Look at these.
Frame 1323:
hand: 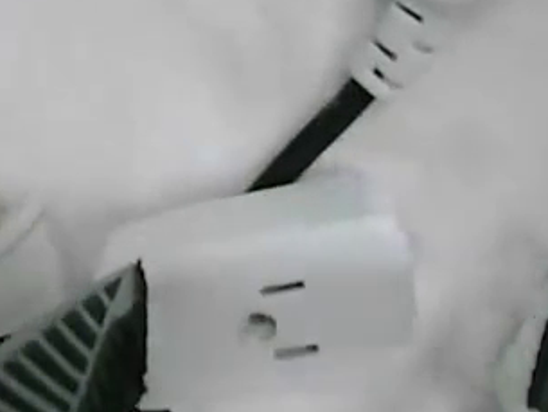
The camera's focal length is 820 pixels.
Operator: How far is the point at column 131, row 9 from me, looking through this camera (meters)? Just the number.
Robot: 0.111
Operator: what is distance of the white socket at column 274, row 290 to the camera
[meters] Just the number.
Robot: 0.121
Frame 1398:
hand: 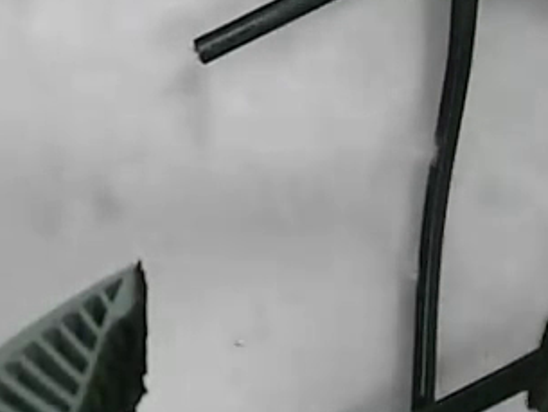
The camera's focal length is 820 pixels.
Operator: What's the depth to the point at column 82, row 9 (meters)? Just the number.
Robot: 0.145
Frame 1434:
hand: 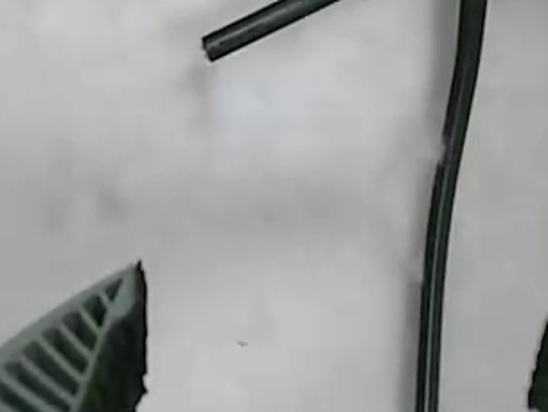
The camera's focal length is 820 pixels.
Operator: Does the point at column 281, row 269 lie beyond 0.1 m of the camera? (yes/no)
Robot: yes
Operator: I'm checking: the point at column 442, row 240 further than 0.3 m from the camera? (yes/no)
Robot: no
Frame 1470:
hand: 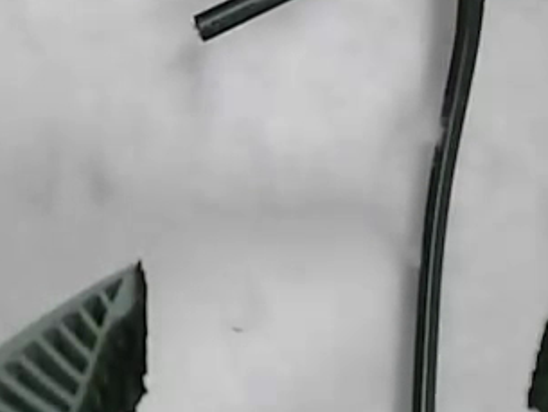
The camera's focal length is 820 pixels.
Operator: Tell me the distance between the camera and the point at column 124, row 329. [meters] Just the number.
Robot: 0.114
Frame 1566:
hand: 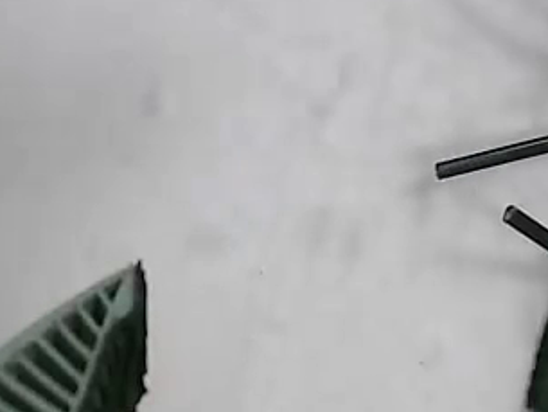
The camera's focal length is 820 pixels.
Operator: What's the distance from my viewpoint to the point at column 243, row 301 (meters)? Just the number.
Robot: 0.242
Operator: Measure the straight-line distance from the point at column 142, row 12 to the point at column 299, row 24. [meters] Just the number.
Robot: 0.048
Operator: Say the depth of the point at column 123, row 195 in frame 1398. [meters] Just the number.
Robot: 0.150
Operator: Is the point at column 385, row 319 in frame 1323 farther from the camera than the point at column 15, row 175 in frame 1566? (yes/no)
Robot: no
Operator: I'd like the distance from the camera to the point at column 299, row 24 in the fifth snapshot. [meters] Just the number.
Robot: 0.244
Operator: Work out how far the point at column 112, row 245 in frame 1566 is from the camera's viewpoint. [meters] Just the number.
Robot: 0.245
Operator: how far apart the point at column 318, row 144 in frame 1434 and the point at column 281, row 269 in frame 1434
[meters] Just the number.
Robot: 0.024
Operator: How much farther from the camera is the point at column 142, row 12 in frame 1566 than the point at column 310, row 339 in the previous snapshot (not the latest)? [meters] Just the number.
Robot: 0.096
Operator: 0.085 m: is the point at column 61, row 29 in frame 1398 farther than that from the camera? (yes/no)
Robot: yes
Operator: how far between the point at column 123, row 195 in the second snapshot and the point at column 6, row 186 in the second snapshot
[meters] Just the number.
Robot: 0.022
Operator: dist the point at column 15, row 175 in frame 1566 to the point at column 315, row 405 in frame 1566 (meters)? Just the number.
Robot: 0.112
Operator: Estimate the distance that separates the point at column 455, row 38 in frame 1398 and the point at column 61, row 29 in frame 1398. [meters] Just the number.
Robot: 0.070
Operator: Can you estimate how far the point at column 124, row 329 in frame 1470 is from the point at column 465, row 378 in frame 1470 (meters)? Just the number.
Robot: 0.067
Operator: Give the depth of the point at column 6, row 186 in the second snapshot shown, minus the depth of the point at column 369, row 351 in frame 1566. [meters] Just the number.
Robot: -0.091
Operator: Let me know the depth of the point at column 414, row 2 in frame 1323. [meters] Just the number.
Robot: 0.114
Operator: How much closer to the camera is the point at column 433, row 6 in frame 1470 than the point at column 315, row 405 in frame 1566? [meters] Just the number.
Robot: 0.099
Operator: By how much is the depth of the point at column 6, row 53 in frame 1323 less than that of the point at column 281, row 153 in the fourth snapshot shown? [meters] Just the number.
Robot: 0.033
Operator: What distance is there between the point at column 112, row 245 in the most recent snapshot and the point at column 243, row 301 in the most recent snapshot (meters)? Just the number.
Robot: 0.043
